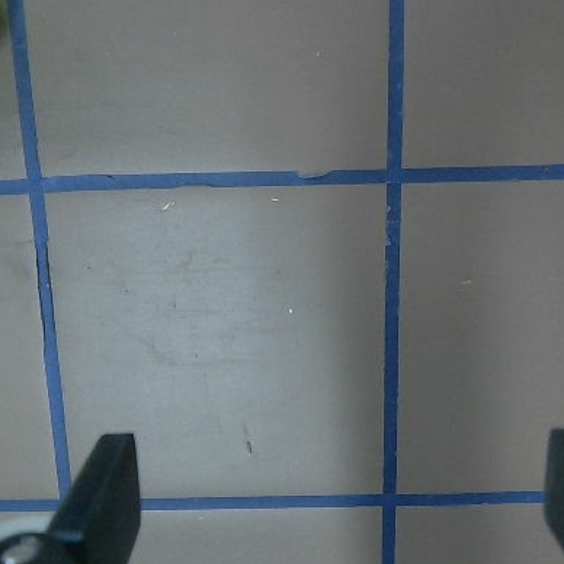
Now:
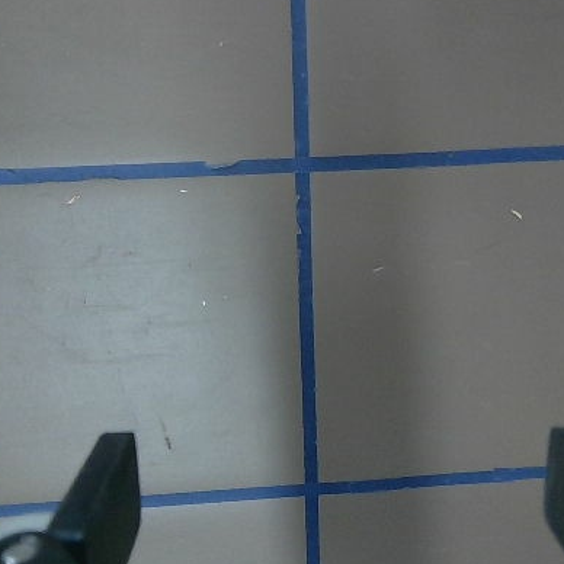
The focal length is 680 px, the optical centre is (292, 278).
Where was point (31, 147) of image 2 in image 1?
[129, 154]
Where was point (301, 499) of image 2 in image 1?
[378, 509]
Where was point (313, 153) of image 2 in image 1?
[405, 164]
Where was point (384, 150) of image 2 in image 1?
[478, 163]
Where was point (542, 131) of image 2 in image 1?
out of view
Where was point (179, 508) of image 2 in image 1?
[257, 511]
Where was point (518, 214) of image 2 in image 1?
out of view
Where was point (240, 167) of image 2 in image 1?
[332, 177]
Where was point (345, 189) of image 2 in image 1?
[436, 201]
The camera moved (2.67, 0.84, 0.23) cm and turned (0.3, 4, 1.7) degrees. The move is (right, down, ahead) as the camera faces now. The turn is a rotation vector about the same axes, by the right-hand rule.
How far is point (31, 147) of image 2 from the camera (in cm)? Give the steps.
In image 1: (129, 154)
Lens distortion: small
Without the rotation = (129, 154) rotated by (-0.3, -4, -1.7) degrees = (74, 161)
Parallax in x = 74 - 31 = 43 px
Pixels from centre = 74 - 292 = -218 px
Depth = (focal length × move right - pixels from centre × move ahead) / parallax = (680 × 2.67 - (-218) × 0.23) / 43 = (1815.6 - (-50.14)) / 43 = 1865.74 / 43 = 43.4 cm
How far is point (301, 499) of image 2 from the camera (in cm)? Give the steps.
In image 1: (378, 509)
Lens distortion: small
Without the rotation = (378, 509) rotated by (-0.3, -4, -1.7) degrees = (337, 509)
Parallax in x = 337 - 301 = 36 px
Pixels from centre = 337 - 292 = 45 px
Depth = (focal length × move right - pixels from centre × move ahead) / parallax = (680 × 2.67 - 45 × 0.23) / 36 = (1815.6 - 10.35) / 36 = 1805.25 / 36 = 50.1 cm
